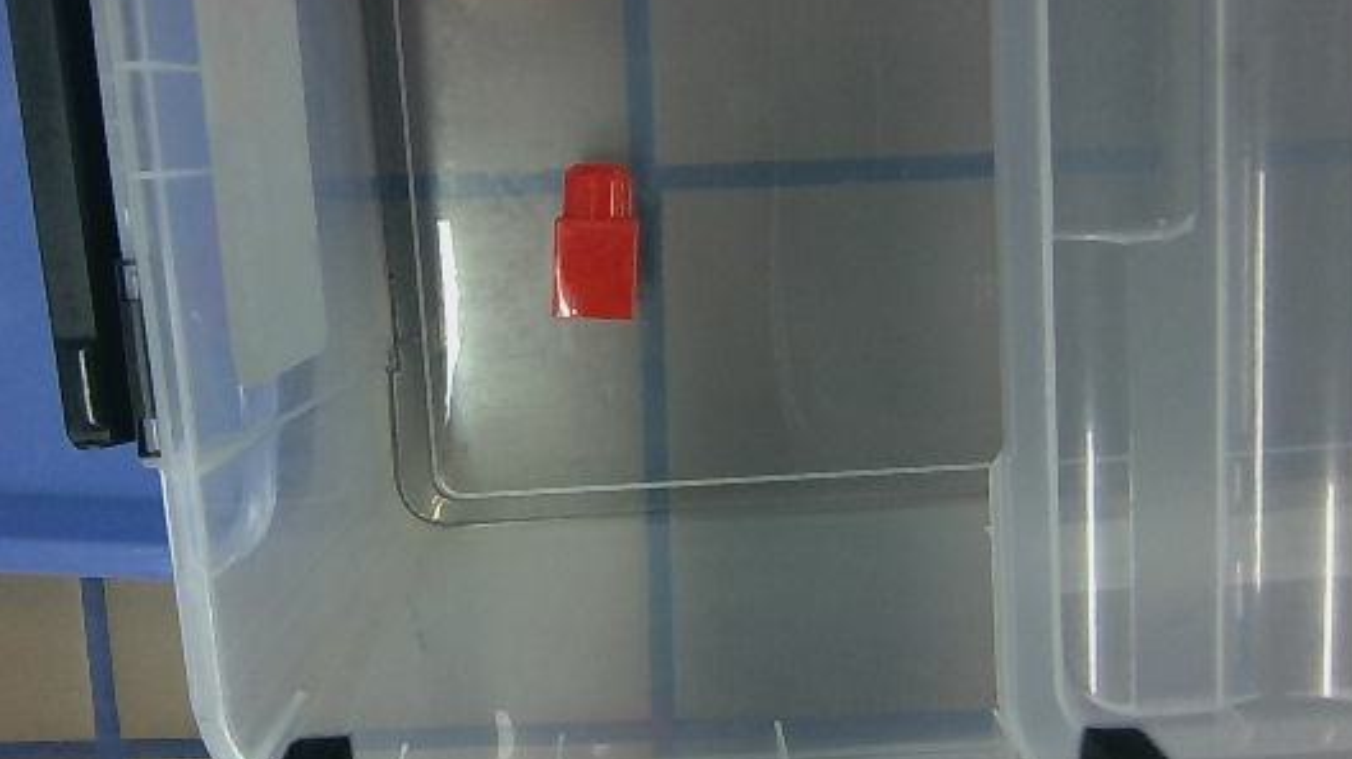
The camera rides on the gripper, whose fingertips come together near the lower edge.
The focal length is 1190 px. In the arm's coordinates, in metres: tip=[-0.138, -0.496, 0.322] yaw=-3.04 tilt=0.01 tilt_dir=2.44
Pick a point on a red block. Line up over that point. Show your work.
Red block: at (596, 236)
Going straight down, the gripper lands at: (649, 376)
Gap right in the picture ≈ -0.020 m
Gap up in the picture ≈ 0.059 m
Picture right, in the arm's axes = (cos(yaw), sin(yaw)) = (cos(-3.04), sin(-3.04)) = (-0.995, -0.101)
Picture up, in the arm's axes = (-sin(yaw), cos(yaw)) = (0.101, -0.995)
Move = gap right * picture right + gap up * picture up = -0.020 * (-0.995, -0.101) + 0.059 * (0.101, -0.995) = (0.026, -0.057) m
Goal = tip + move = (-0.138, -0.496) + (0.026, -0.057) = (-0.112, -0.553) m
Distance to move = sqrt(0.026^2 + (-0.057)^2) = 0.063 m
Lined up before moving (within 0.02 m)? 0.063 >= 0.02, so no
